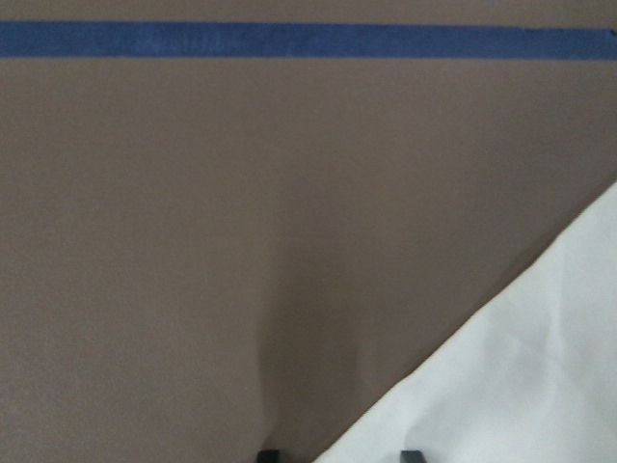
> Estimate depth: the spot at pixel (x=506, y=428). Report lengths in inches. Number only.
6.1
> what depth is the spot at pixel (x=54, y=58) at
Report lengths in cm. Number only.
12.7
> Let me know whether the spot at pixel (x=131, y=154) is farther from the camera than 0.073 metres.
yes
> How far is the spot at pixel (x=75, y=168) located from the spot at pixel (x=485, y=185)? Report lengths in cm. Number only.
12.6
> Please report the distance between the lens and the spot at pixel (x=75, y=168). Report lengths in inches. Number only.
5.1
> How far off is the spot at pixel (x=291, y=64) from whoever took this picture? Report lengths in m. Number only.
0.134
